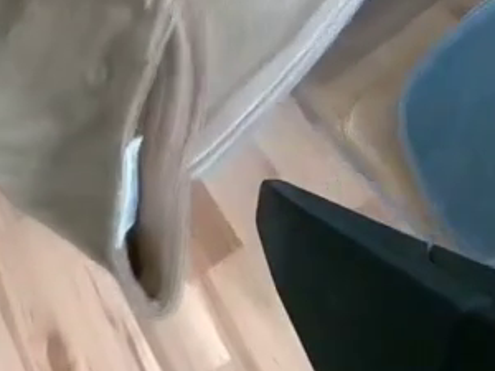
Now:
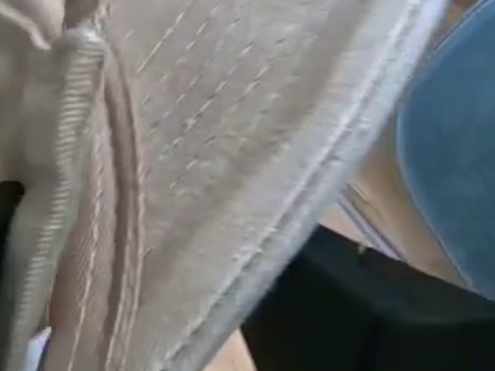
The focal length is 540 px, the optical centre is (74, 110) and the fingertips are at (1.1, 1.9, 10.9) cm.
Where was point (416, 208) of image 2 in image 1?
[410, 172]
